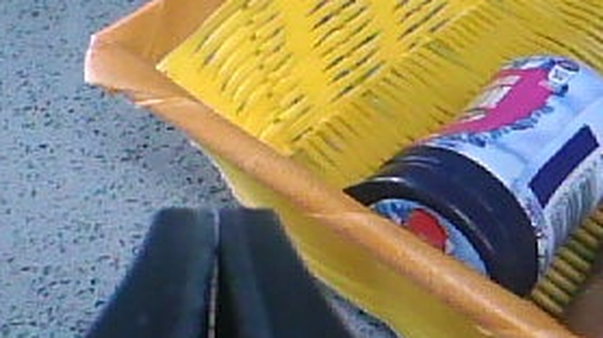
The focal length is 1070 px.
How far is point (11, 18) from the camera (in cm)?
40.1
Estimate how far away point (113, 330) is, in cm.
8.6
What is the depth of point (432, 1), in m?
0.39
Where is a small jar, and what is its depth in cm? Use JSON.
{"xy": [497, 187], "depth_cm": 26.5}
